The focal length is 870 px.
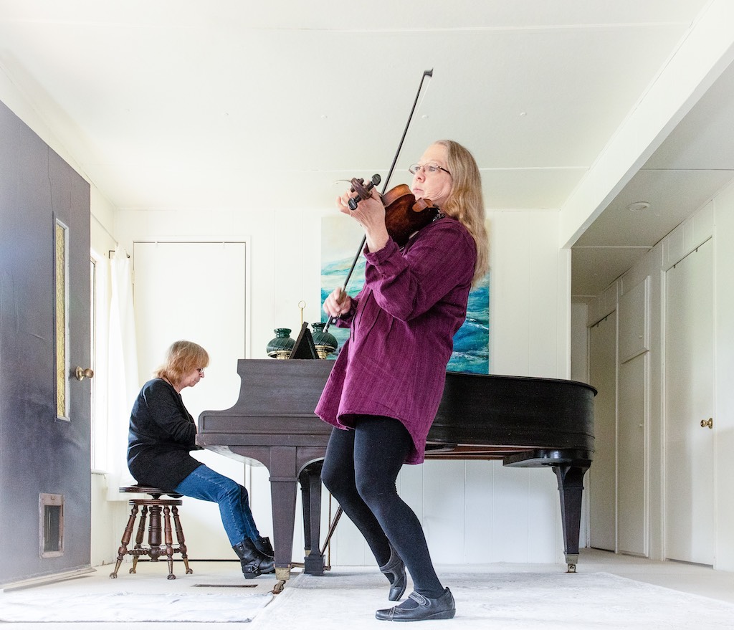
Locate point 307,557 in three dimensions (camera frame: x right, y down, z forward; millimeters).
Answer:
(-277, 1135, 4098)

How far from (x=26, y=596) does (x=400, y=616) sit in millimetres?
1500

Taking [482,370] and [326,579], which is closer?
[326,579]

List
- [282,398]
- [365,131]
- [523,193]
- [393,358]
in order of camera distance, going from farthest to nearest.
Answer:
[523,193]
[365,131]
[282,398]
[393,358]

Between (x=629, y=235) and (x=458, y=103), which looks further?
(x=629, y=235)

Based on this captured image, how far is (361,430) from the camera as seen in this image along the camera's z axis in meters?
2.21

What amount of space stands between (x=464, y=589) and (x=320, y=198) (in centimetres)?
309

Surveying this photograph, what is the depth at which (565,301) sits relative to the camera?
581 centimetres

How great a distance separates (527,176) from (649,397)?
234 cm

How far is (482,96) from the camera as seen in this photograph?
13.5 ft

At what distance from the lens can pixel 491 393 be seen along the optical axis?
3.54 metres

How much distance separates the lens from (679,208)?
5.61 meters

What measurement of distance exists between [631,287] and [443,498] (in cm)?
266

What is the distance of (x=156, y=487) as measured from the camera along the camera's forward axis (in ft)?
13.4

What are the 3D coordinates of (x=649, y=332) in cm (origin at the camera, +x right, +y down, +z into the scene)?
(214, 14, 663)

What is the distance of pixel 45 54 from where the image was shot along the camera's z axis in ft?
12.1

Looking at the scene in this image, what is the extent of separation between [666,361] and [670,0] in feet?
11.6

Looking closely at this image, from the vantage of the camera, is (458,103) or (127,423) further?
(127,423)

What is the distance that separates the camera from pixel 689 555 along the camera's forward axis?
18.4 feet

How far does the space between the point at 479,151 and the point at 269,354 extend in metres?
1.61

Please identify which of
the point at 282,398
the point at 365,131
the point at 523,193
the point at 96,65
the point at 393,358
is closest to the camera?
the point at 393,358

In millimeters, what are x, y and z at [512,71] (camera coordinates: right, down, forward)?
(637, -1069, 3838)

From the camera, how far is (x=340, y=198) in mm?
2021
